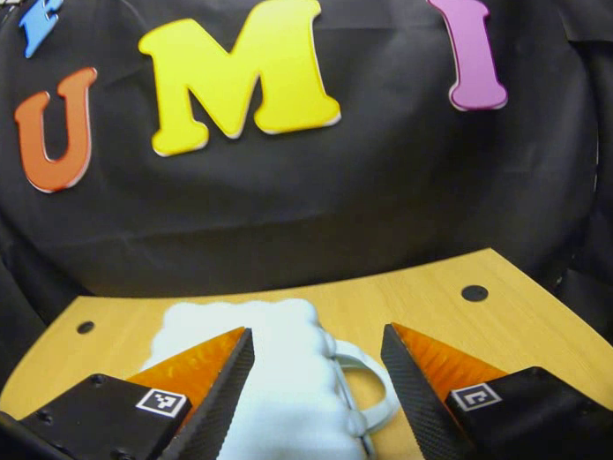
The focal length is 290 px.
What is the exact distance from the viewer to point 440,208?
1.716ft

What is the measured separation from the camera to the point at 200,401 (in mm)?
76

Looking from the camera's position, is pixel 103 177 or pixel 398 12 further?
pixel 103 177

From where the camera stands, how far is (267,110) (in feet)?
1.38

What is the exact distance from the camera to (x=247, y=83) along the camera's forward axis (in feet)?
1.31

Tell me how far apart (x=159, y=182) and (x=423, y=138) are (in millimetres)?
501

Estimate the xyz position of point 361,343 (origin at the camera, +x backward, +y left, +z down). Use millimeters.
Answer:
(-412, -85, 208)

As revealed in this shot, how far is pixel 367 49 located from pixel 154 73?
38.9cm

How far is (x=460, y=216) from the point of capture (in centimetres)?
53.6

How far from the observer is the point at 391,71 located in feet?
1.28

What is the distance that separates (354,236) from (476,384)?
1.536 feet

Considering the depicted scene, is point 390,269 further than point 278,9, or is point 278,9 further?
point 390,269

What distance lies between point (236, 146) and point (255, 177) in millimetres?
69

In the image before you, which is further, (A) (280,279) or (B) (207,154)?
(A) (280,279)

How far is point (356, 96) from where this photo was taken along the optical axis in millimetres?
414

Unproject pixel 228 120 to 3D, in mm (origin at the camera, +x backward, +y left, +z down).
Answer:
(-424, 133, -206)

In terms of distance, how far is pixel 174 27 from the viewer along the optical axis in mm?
341

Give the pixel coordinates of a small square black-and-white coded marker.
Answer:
(161, 403)
